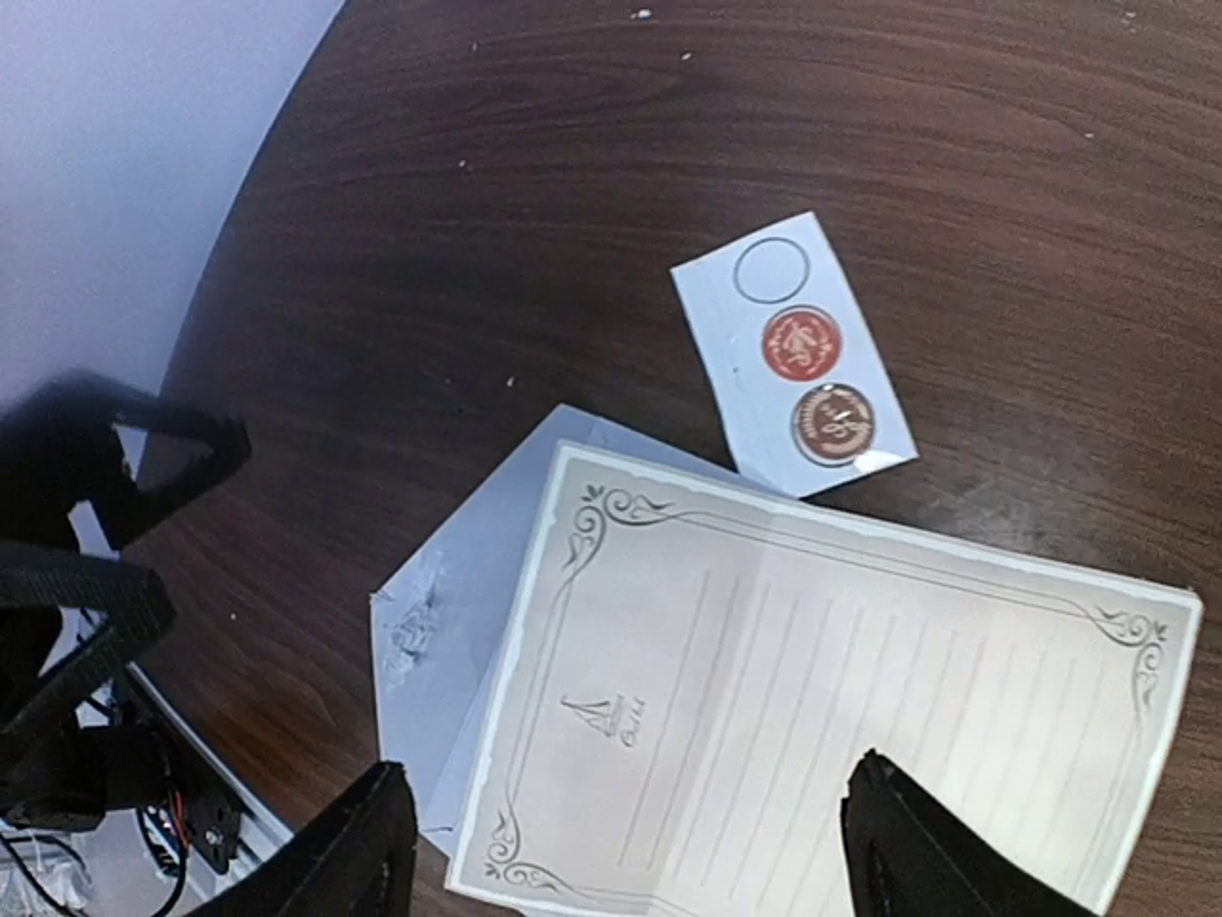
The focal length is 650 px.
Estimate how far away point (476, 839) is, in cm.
21.4
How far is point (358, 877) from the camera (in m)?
0.069
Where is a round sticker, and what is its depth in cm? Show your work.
Pixel: (799, 335)
Edge pixels: (762, 343), (841, 343)
Size in pixels = 841 - 762 = 79 px
Physical size ≈ 3.2 cm
Depth = focal length · physical size / size in pixels = 650 · 3.2 / 79 = 26.3 cm
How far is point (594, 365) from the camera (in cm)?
28.6
